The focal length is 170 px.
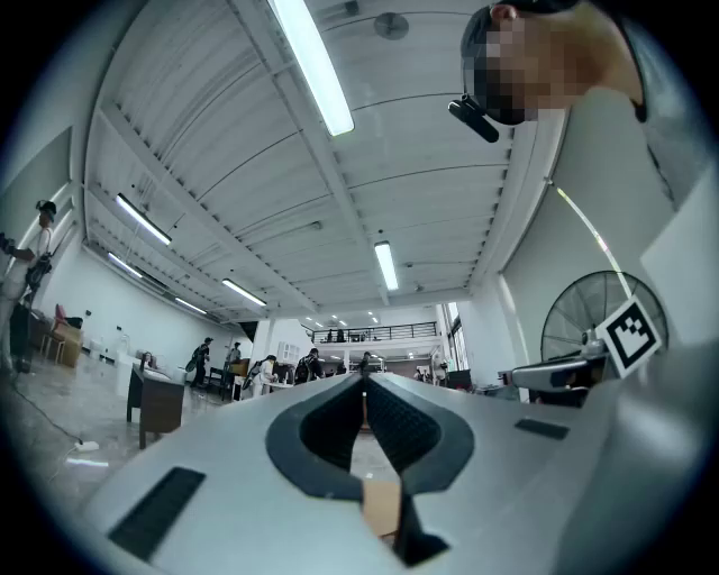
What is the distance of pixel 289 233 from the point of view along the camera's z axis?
2218mm

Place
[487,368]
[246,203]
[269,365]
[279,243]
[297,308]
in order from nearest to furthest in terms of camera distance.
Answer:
[246,203] → [279,243] → [487,368] → [269,365] → [297,308]

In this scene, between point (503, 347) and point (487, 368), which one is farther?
point (487, 368)

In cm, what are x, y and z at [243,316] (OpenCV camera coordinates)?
(-388.4, 90.6, 486.1)

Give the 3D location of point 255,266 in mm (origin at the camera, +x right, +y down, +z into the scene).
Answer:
(-1824, -383, 2626)

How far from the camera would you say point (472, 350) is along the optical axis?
3491 mm

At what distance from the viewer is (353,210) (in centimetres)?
176.6

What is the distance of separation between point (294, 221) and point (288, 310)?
10.378 feet

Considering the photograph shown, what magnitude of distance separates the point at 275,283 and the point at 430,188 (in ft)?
10.033

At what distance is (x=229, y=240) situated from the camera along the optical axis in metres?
2.127

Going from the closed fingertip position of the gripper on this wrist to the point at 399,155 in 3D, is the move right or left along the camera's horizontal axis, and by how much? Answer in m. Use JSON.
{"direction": "right", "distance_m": 0.358}

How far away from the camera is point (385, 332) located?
665.2 centimetres

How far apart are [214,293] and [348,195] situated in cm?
473.4

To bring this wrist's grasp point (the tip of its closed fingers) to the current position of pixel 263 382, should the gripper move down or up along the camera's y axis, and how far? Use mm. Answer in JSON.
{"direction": "down", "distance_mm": 2217}

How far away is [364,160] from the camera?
139.1 cm

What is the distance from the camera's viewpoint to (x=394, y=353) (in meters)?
6.680

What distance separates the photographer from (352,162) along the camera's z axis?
1413 mm

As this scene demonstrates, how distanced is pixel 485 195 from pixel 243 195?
293.0 centimetres

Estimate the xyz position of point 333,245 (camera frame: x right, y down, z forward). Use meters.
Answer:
(-0.417, -0.654, 2.461)

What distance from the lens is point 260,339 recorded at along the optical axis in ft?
15.702

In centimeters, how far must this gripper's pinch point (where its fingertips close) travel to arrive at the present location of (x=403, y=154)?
184.8

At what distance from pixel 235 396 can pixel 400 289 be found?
504.7cm

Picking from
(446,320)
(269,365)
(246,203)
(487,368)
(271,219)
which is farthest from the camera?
(446,320)

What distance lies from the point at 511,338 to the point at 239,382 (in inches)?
233.37

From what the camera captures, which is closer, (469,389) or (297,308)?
(469,389)

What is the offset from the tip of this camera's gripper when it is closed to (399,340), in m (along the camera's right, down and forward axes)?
(1.509, 2.006, 6.269)

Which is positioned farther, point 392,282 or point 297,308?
point 297,308
